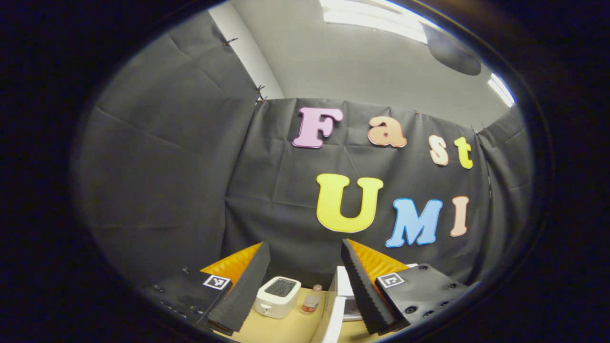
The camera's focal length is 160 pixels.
camera range to the surface at (x=393, y=255) ... 625 mm
camera depth of the microwave at (x=343, y=285) ... 405 mm
sensor-to-surface at (x=280, y=121) distance ... 982 mm
the surface at (x=269, y=135) depth from viewpoint ... 949 mm
estimated depth of the surface at (x=343, y=230) ... 689 mm
camera-to-surface at (x=334, y=227) distance ... 702 mm
the surface at (x=393, y=255) to the microwave at (x=343, y=285) dist ... 413 mm
depth at the surface at (x=370, y=85) ... 1819 mm
